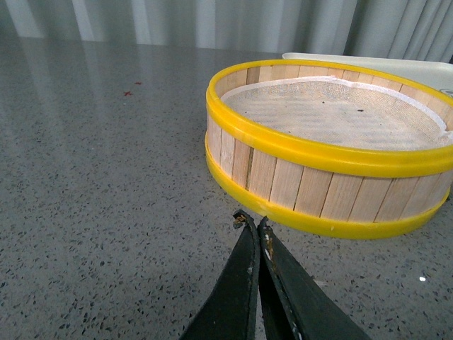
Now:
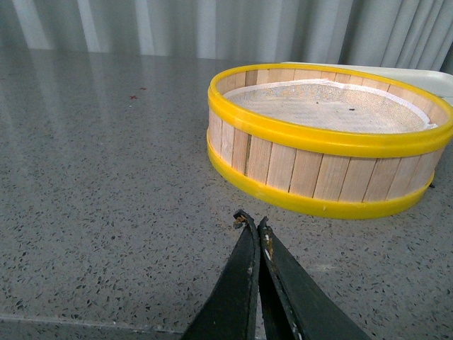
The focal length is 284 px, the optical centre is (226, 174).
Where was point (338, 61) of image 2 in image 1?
[344, 51]
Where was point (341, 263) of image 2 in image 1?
[351, 293]
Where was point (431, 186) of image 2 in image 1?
[447, 200]
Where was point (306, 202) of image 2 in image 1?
[312, 222]
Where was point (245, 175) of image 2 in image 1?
[247, 189]
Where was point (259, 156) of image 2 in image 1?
[262, 170]
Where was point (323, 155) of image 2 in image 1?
[333, 174]
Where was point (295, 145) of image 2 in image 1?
[302, 162]
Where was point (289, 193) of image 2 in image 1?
[294, 211]
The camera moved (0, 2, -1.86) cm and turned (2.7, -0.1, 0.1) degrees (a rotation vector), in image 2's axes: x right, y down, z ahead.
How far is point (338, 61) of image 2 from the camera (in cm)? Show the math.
In image 1: (344, 51)
Lens distortion: small
With the camera's turn undone = (344, 51) rotated by (-2.7, 0.1, -0.1) degrees = (342, 66)
Shift in y = 66 - 61 = 5 px, too small to triangulate
Depth ≈ 72.8 cm
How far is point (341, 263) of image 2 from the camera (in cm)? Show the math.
In image 1: (351, 293)
Lens distortion: small
With the camera's turn undone = (351, 293) rotated by (-2.7, 0.1, -0.1) degrees = (354, 309)
Shift in y = 309 - 263 = 46 px
Pixels from centre = 309 - 174 = 135 px
Depth = (focal length * move down - pixels from centre * move ahead) / shift = (284 * 2 - 135 * (-1.86)) / 46 = (568 - (-251.1)) / 46 = 819.1 / 46 = 17.8 cm
